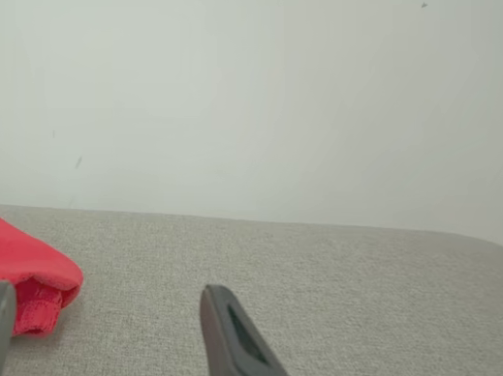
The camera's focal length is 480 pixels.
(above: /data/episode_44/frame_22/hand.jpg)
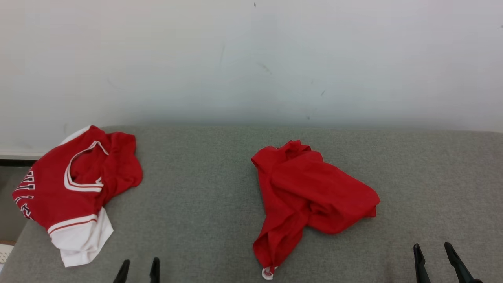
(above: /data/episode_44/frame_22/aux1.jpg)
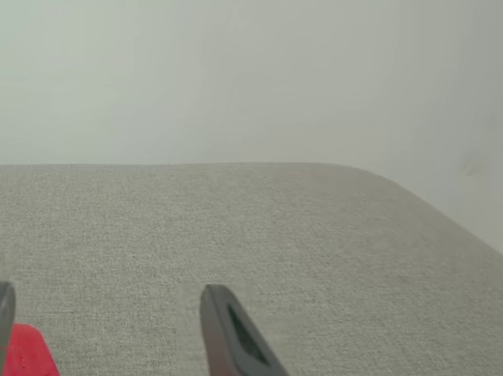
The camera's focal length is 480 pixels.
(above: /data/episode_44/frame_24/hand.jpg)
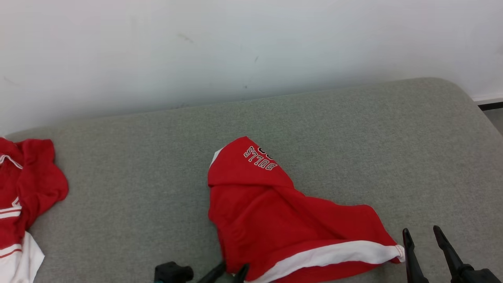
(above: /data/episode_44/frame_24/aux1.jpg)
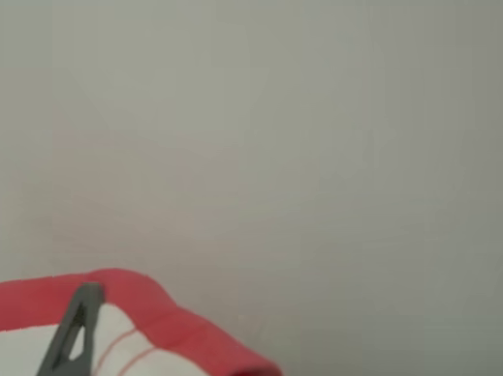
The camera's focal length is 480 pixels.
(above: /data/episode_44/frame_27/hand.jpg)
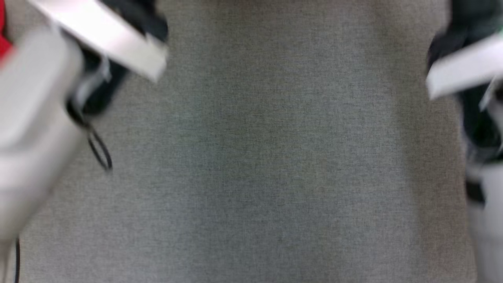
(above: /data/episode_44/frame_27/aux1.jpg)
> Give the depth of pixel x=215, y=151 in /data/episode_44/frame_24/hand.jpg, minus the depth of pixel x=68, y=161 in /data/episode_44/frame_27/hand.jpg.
0.309 metres
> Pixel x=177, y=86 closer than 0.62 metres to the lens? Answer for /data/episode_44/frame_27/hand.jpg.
Yep
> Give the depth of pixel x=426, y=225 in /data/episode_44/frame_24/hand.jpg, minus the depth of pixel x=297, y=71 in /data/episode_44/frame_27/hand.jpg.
0.091 metres
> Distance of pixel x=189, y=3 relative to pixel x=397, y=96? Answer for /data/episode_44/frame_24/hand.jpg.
Around 0.306 metres
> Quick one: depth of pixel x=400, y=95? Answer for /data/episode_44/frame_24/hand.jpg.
Around 0.724 metres
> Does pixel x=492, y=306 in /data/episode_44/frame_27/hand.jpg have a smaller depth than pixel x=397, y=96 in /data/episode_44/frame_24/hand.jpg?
Yep
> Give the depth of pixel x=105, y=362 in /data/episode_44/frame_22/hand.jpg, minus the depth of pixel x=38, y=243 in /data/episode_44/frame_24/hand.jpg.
-0.049 metres
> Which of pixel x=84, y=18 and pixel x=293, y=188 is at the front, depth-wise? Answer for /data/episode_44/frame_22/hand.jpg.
Pixel x=84, y=18
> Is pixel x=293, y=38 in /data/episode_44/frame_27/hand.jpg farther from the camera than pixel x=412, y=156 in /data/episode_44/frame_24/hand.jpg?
Nope
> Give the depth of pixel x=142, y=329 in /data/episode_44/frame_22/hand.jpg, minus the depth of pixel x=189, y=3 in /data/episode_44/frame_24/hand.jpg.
-0.334 metres
